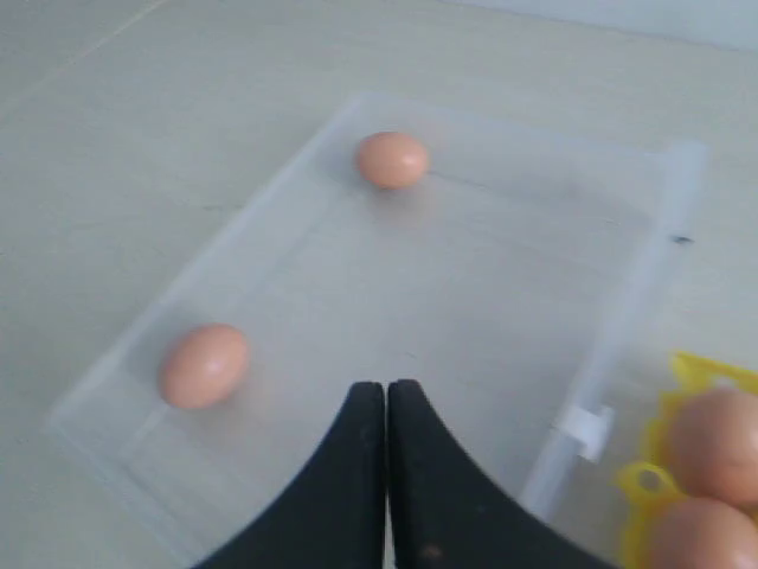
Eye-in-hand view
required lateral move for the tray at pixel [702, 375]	right
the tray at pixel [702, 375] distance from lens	29.7 centimeters
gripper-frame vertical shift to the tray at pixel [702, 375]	8.4 centimeters down
